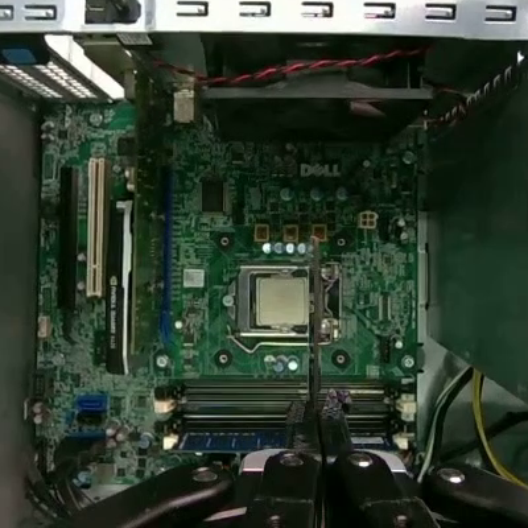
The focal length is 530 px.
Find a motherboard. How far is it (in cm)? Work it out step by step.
Location: (184, 234)
Endpoints: (40, 284), (417, 300)
Size in pixels = √((417 − 40)² + (300 − 284)²) = 377 px
Actual size ≈ 24.3 cm
Depth = focal length × actual size / size in pixels = 530 × 24.3 / 377 = 34.2 cm
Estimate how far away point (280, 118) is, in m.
0.24
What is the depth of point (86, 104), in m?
0.34
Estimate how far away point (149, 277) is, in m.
0.29
